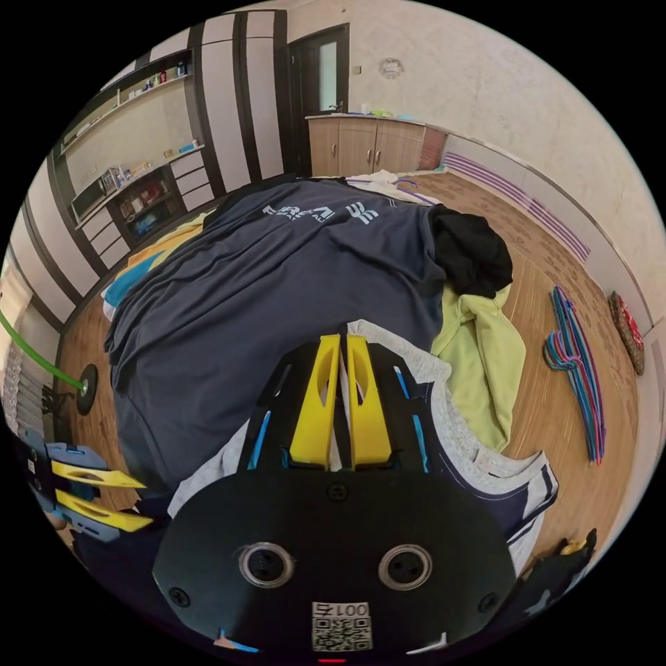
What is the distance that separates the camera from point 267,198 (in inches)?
13.90

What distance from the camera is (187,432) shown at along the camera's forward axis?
0.157 meters

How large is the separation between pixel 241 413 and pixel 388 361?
150 millimetres

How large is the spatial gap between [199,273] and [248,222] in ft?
0.510

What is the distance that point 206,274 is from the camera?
0.254m

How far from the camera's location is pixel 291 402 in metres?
0.076

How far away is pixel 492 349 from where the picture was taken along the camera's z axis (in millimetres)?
189

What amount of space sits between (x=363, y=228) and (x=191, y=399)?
29.2 cm

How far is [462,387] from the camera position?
0.635 ft

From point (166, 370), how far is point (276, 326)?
0.144 meters

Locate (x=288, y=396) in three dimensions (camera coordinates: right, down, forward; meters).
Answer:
(-0.019, 0.024, 0.078)

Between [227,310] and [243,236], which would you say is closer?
[227,310]

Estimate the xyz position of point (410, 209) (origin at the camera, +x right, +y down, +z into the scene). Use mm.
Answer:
(109, -184, 231)

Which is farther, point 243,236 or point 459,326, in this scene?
point 243,236

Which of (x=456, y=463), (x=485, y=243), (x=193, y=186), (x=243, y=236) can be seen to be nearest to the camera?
(x=456, y=463)

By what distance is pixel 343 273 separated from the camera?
0.214 meters

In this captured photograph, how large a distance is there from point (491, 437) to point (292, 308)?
0.952 ft

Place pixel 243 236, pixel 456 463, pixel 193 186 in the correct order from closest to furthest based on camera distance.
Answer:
pixel 456 463 → pixel 243 236 → pixel 193 186

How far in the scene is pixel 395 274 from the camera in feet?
0.655

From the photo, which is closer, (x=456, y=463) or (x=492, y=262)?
(x=456, y=463)

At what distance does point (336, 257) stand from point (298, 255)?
51 mm

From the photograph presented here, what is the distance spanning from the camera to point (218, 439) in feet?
0.512

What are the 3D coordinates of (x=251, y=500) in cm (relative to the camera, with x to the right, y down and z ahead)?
(-2.3, 4.5, 4.0)
